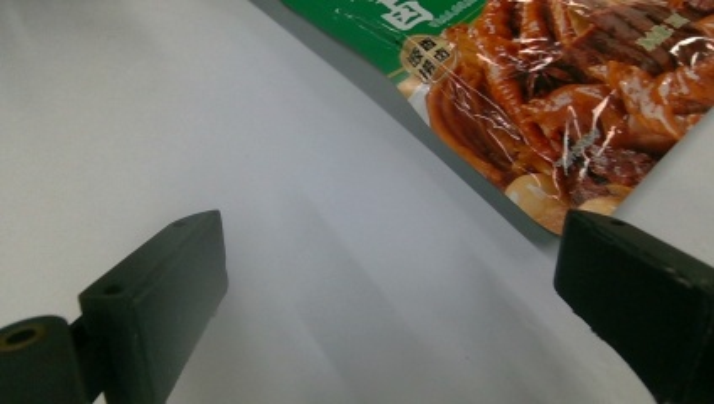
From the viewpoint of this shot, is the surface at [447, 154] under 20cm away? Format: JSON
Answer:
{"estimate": true}
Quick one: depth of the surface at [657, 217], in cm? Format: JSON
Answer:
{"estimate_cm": 12.8}
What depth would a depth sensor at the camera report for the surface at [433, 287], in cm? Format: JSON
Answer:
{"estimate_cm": 12.0}
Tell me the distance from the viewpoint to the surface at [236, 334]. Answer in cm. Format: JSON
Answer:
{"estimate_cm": 11.6}
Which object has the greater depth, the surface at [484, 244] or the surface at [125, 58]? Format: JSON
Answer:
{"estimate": "surface at [125, 58]"}
